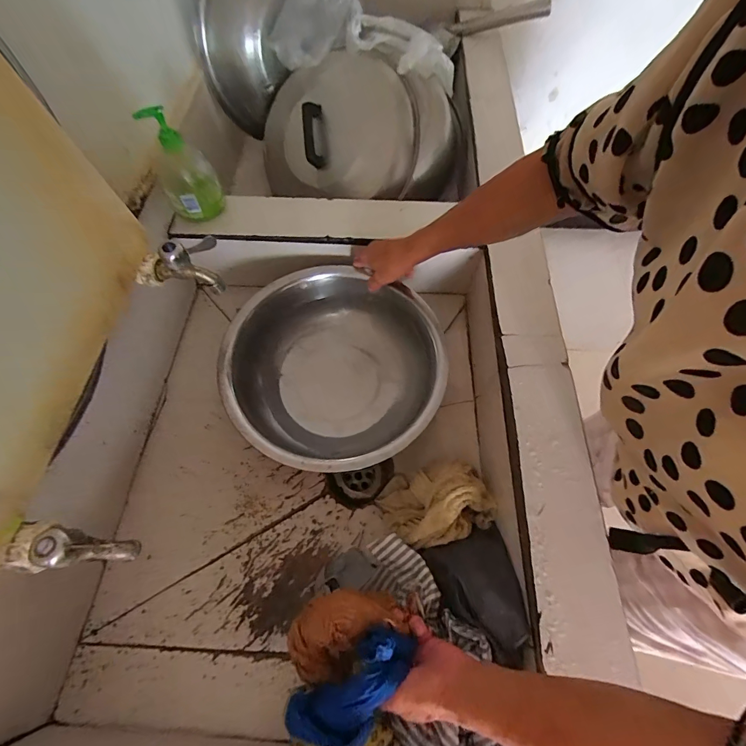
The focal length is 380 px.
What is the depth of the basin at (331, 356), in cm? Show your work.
Endpoints: (218, 368), (447, 368)
Actual span ≈ 37.6 cm
Span in pixels = 447 − 218 = 229 px
Distance from the camera = focal length × actual span ÷ span in pixels = 380 × 37.6 ÷ 229 = 62.4 cm
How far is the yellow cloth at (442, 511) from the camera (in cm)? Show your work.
Endpoints: (385, 521), (489, 491)
Actual span ≈ 15.0 cm
Span in pixels = √((489 − 385)² + (521 − 491)²) = 108 px
Distance from the camera = focal length × actual span ÷ span in pixels = 380 × 15.0 ÷ 108 = 52.8 cm
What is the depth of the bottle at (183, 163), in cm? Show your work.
Endpoints: (150, 106), (210, 220)
Actual span ≈ 20.2 cm
Span in pixels = √((210 − 150)² + (220 − 106)²) = 129 px
Distance from the camera = focal length × actual span ÷ span in pixels = 380 × 20.2 ÷ 129 = 59.5 cm
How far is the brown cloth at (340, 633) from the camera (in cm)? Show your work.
Endpoints: (293, 666), (392, 597)
Actual span ≈ 13.0 cm
Span in pixels = √((392 − 293)² + (666 − 597)²) = 121 px
Distance from the camera = focal length × actual span ÷ span in pixels = 380 × 13.0 ÷ 121 = 40.8 cm
